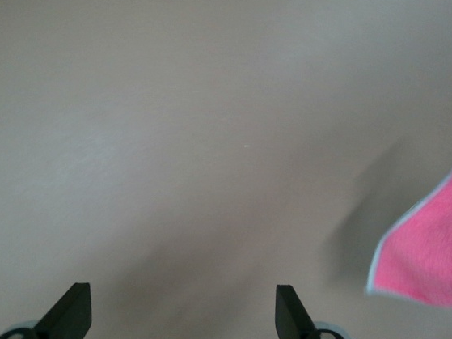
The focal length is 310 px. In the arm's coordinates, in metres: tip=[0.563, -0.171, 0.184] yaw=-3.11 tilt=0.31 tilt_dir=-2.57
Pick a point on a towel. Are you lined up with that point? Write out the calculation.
Towel: pixel (426, 258)
Where the gripper would land: (152, 242)
Error right in the picture ≈ 0.218 m
Error up in the picture ≈ -0.008 m
Picture right, in the arm's axes = (cos(yaw), sin(yaw)) = (cos(-3.11), sin(-3.11)) = (-1.000, -0.032)
Picture up, in the arm's axes = (-sin(yaw), cos(yaw)) = (0.032, -1.000)
Move = error right × picture right + error up × picture up = 0.218 × (-1.000, -0.032) + (-0.008) × (0.032, -1.000) = (-0.218, 0.001) m
New position = tip + move = (0.563, -0.171) + (-0.218, 0.001) = (0.345, -0.170) m
Length of the move = √((-0.218)² + 0.001²) = 0.218 m
Lined up (within 0.02 m)? 0.218 ≥ 0.02, so no
